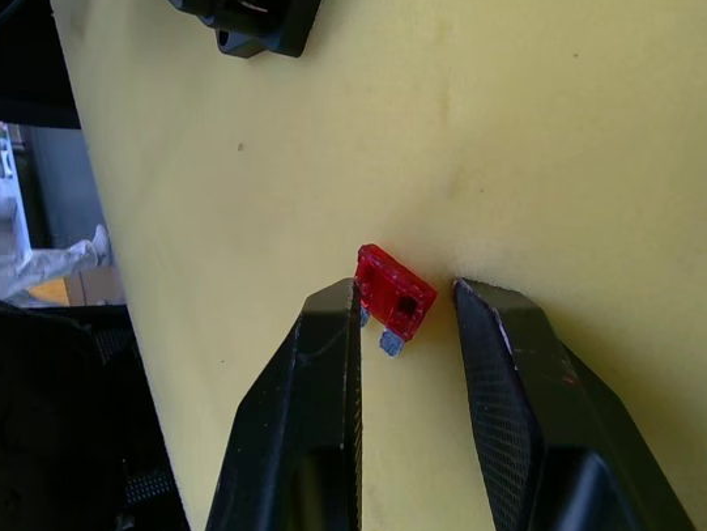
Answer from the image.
Operator: So how far away from us is point (563, 137) in this picture? Tell me briefly.
Robot: The depth of point (563, 137) is 8.4 centimetres.
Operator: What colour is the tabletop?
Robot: Yellow
Operator: Estimate the distance between the camera and point (326, 233). Tell me briefly.
Robot: Point (326, 233) has a depth from the camera of 13.5 centimetres.
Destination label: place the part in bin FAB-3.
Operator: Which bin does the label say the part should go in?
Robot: The part should go in bin FAB-3.
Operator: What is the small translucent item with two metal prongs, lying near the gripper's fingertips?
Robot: A blade fuse
Operator: Give the depth of the red fuse seen at (395, 291) relative to the camera. Answer in a sentence.
Robot: The red fuse seen at (395, 291) sits 11.0 centimetres from the camera.
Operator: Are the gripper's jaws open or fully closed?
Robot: Open
